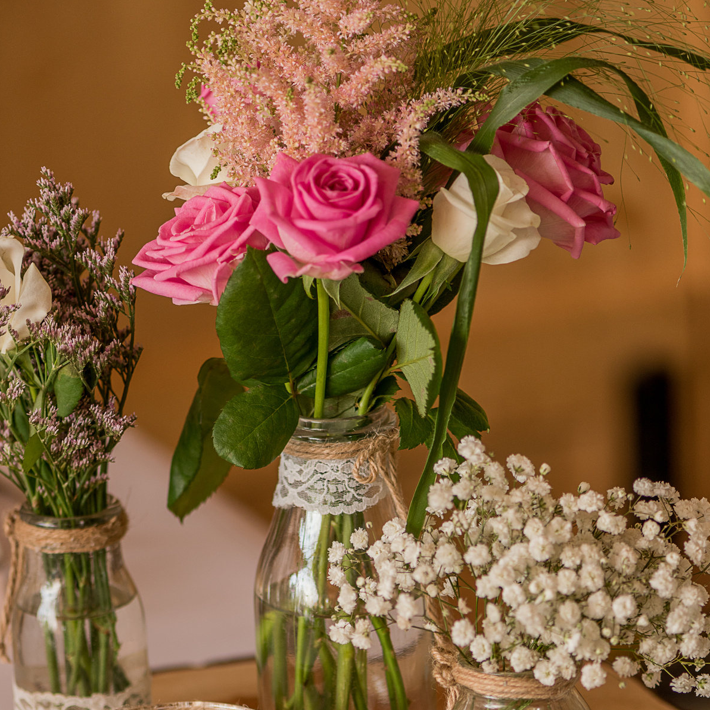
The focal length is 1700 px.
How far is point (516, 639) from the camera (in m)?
0.66
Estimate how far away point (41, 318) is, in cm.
71.1
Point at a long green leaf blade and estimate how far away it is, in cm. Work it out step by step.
Location: (465, 305)
Endpoints: (418, 533), (476, 153)
Span in the image = sqrt((476 - 418)**2 + (533 - 153)**2) = 384 px
Real span ~ 14.8 cm
Distance from the camera = focal length * real span / span in the image = 1700 * 14.8 / 384 = 65.5 cm
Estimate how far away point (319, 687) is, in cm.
75.2
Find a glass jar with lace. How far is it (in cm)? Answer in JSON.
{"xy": [306, 637], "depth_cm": 74.6}
